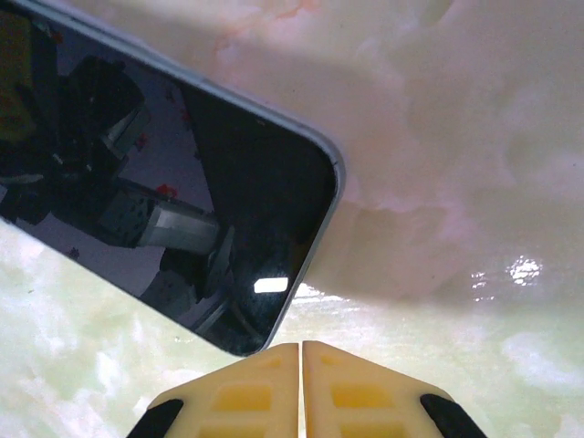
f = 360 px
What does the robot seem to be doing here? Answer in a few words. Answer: Possibly reaching for a phone
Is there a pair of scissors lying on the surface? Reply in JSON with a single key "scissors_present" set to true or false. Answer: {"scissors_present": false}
what is distance of the phone located at 183,182 to the camera Answer: 105 millimetres
Would you say the surface at 287,303 lies more than 55 millimetres from where the camera is? Answer: yes
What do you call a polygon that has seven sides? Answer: A heptagon
Tell me the distance between the camera and the surface at 47,43. Answer: 104 millimetres
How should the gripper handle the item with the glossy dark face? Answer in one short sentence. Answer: Grip it gently by its edges so the glass doesn't get scratched or cracked.
